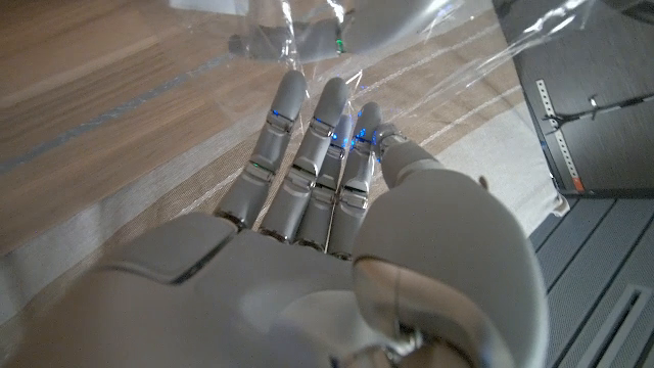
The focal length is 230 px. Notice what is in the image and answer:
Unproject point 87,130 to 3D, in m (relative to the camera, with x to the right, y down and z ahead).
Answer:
(-0.282, -0.066, 0.271)

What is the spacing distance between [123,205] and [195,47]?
31.2 centimetres

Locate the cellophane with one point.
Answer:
[306,30]

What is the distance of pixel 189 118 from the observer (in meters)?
0.398

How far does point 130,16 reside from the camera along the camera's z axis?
0.626 ft

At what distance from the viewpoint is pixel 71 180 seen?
0.332 meters

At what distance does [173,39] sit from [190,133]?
21.4cm

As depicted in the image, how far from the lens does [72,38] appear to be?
17.7 centimetres

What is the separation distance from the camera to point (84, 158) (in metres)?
0.311

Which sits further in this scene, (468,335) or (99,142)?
(99,142)

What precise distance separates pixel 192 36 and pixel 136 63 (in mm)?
63

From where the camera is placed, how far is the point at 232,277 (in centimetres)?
6.1

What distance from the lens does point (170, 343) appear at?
0.157ft

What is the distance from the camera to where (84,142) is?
0.284 m

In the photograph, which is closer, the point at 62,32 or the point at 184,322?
the point at 184,322

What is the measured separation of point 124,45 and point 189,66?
8.4cm

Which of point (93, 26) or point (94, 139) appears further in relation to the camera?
point (94, 139)

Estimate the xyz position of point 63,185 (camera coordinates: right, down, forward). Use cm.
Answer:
(-38.0, -0.6, 33.2)
